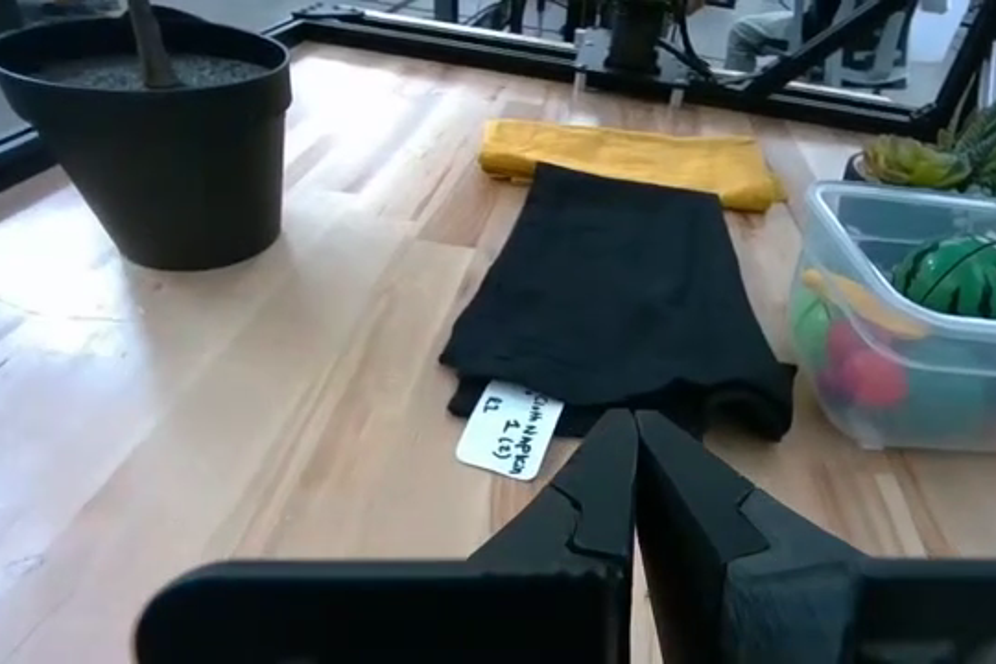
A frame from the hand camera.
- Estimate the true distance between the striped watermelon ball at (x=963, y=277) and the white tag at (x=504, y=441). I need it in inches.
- 8.9 in
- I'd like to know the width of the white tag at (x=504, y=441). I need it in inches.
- 1.4 in
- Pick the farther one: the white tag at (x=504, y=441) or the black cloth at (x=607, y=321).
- The black cloth
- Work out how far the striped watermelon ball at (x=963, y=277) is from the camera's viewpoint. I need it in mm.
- 278 mm
